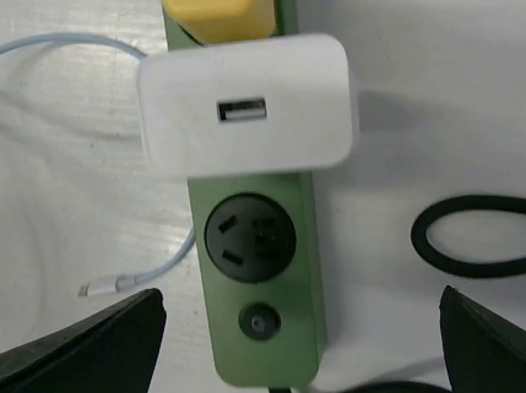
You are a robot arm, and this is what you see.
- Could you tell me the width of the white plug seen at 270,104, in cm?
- 3.1cm.
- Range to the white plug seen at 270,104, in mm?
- 116mm.
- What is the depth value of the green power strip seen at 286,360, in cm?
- 20.0cm.
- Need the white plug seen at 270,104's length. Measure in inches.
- 2.1in.
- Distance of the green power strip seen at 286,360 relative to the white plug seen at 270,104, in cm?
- 11.8cm.
